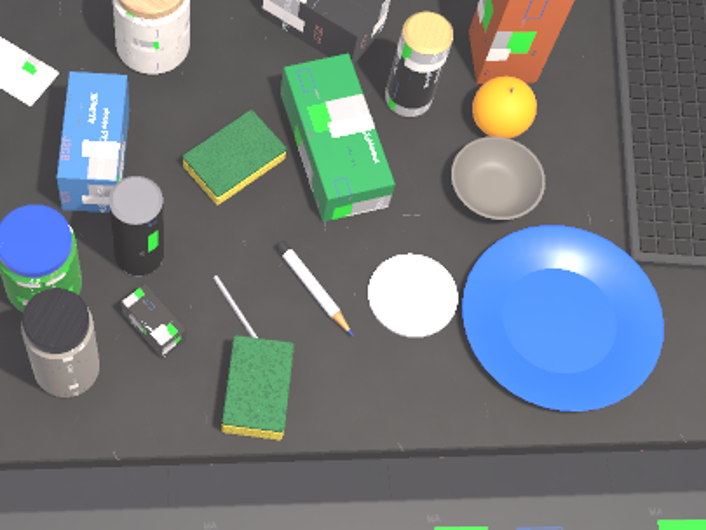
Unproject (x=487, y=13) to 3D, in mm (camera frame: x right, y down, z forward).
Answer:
(145, -275, 1479)

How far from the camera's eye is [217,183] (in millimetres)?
1418

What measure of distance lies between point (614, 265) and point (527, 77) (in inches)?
9.60

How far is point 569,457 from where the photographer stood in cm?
218.1

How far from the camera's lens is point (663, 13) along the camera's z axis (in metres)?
1.585

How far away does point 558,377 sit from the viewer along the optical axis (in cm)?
139.3

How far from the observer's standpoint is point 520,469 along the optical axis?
2162 mm

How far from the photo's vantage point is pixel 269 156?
143.9cm

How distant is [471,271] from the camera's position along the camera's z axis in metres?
1.420

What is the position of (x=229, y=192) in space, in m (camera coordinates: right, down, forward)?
(-0.134, -0.079, 1.426)

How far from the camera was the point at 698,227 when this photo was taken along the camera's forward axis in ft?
4.832

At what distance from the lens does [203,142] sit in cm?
143.7

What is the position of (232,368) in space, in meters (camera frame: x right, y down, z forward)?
(-0.121, 0.105, 1.325)
